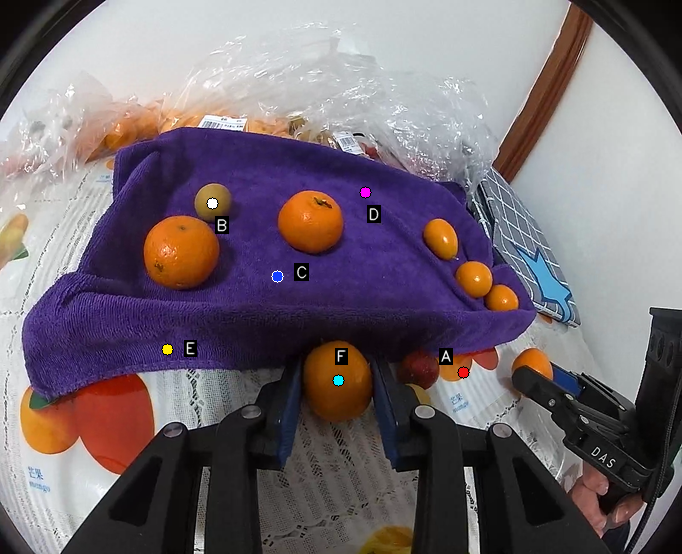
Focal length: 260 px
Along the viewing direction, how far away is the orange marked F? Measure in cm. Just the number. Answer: 10.1
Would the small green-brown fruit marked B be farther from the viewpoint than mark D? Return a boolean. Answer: False
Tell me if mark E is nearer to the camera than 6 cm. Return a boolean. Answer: False
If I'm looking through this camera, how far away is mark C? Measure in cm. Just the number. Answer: 15.4
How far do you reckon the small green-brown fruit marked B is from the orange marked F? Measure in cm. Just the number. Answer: 13.4
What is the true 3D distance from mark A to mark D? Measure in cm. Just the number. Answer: 20.4
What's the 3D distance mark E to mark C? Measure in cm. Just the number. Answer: 8.0
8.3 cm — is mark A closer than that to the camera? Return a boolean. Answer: False
